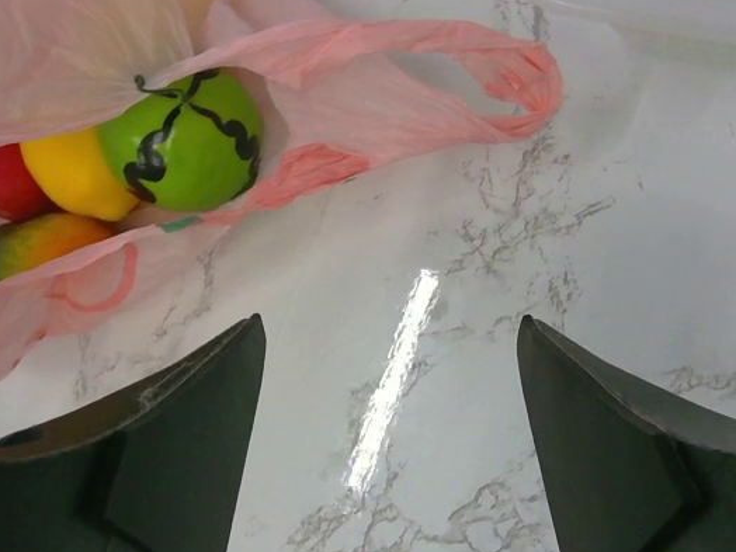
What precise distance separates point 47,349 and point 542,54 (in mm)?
377

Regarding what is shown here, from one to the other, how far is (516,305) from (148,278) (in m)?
0.185

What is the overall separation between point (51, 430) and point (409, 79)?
178 mm

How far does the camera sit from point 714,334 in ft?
0.731

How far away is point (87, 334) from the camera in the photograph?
379 mm

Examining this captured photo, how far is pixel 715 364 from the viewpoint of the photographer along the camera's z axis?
0.222 meters

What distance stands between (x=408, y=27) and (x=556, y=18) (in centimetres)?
10.3

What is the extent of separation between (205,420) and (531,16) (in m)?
0.250

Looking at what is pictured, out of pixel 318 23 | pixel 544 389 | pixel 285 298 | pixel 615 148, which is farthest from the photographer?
pixel 285 298

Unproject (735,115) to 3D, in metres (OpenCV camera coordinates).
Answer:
(0.158, -0.069, 0.224)

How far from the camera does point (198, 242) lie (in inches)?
10.89

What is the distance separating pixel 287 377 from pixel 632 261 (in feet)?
0.618

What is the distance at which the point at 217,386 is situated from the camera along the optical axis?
0.374ft

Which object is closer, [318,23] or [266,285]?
[318,23]

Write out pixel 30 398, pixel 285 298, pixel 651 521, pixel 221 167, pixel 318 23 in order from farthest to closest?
pixel 30 398
pixel 285 298
pixel 221 167
pixel 318 23
pixel 651 521

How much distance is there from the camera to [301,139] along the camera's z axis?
0.240 m

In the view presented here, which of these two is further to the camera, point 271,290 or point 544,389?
point 271,290

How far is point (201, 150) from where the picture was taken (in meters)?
0.269

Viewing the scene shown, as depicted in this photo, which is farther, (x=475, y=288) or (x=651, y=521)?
(x=475, y=288)

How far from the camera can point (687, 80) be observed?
233mm

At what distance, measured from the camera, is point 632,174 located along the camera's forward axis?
0.241m

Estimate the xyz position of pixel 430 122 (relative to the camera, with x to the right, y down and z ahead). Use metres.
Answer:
(0.025, -0.061, 0.216)

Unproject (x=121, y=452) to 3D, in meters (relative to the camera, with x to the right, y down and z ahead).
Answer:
(-0.033, 0.024, 0.076)
